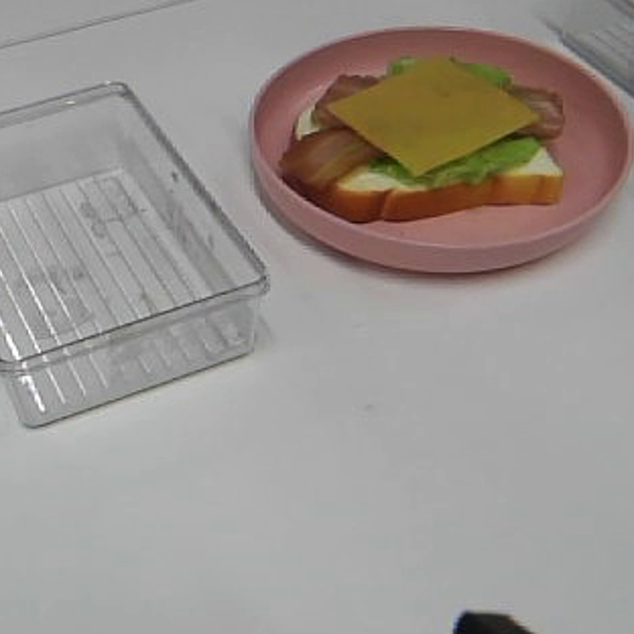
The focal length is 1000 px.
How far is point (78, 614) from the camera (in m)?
0.405
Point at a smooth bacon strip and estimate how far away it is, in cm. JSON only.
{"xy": [320, 159], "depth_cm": 55.2}
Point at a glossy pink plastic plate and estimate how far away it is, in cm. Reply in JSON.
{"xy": [494, 236], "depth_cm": 54.0}
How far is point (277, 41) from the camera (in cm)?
68.7
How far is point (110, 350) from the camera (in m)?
0.455
